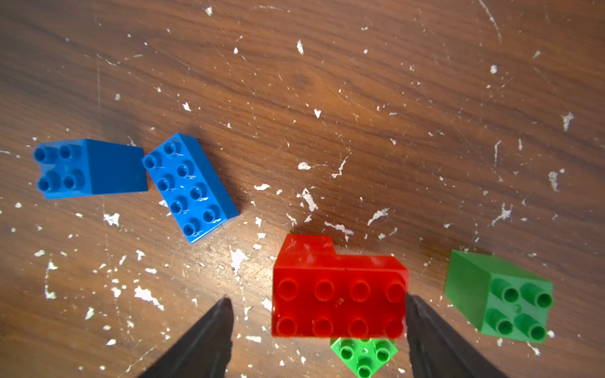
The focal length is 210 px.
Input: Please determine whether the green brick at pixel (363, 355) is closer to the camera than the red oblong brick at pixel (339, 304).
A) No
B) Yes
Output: A) No
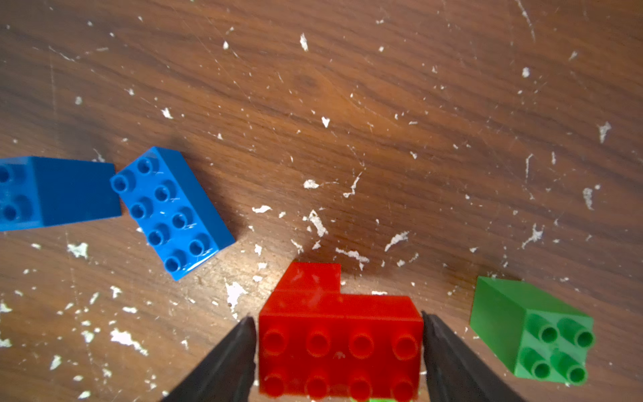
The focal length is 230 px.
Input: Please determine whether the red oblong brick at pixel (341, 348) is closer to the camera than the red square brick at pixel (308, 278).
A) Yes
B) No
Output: A) Yes
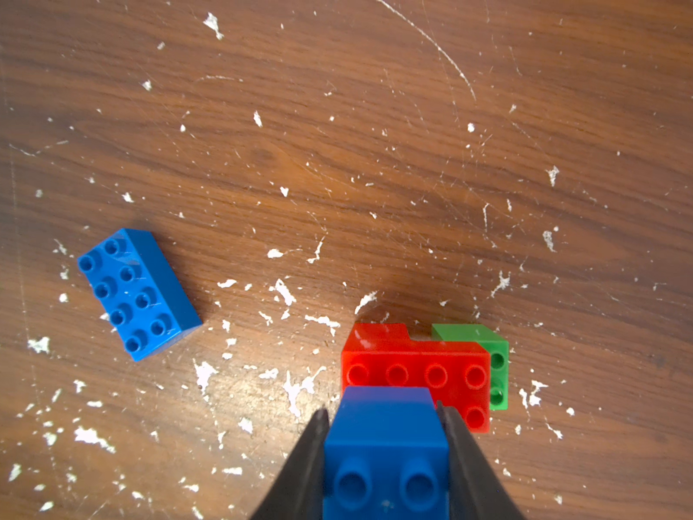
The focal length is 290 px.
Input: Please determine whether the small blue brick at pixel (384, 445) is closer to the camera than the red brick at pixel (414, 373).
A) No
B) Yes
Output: B) Yes
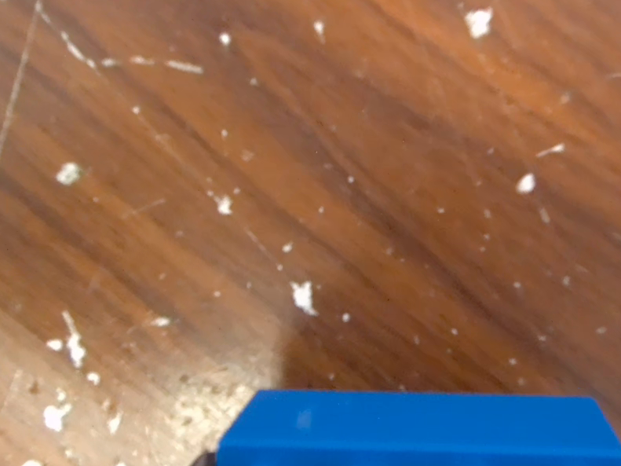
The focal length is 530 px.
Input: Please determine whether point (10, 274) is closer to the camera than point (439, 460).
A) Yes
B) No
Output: B) No
